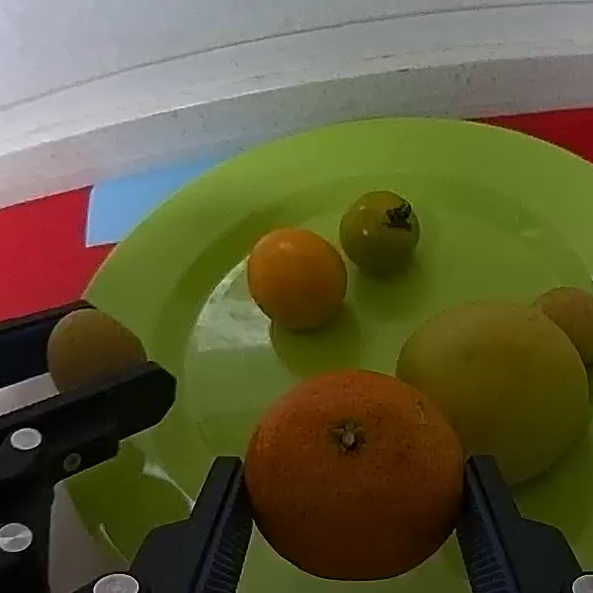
Question: Determine if the large orange at x=352, y=489 sits right or left of the yellow-green pear in the picture.
(A) right
(B) left
Answer: (B)

Question: Measured from the camera, is the green tomato at x=380, y=230 closer or farther than the large orange at x=352, y=489?
(A) closer
(B) farther
Answer: (B)

Question: Moving the yellow-green pear horizontally to reach the green tomato at x=380, y=230: right or left?
(A) right
(B) left
Answer: (B)

Question: Considering the gripper fingers open to 1 centimeter, is the green tomato at x=380, y=230 too wide to fit between them?
(A) Yes
(B) No
Answer: (A)

Question: Looking from the yellow-green pear in the image, is the large orange at x=352, y=489 up or down?
(A) up
(B) down
Answer: (B)

Question: Destination is the green tomato at x=380, y=230. Moving the yellow-green pear there: closer to the camera or farther from the camera?
(A) closer
(B) farther
Answer: (B)

